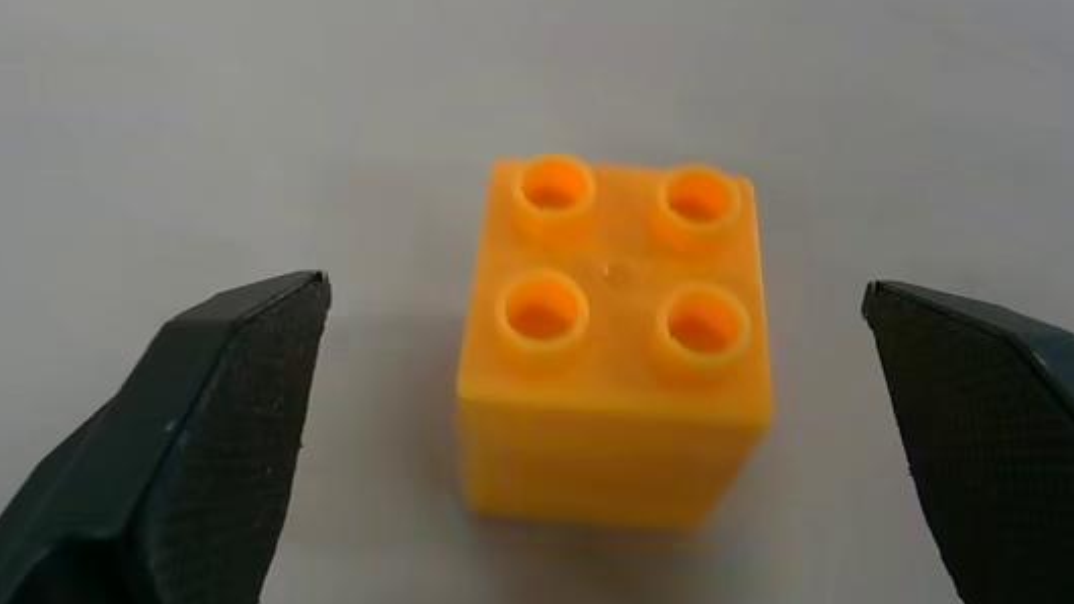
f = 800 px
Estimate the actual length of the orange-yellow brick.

roughly 4.6 cm

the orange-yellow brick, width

roughly 3.3 cm

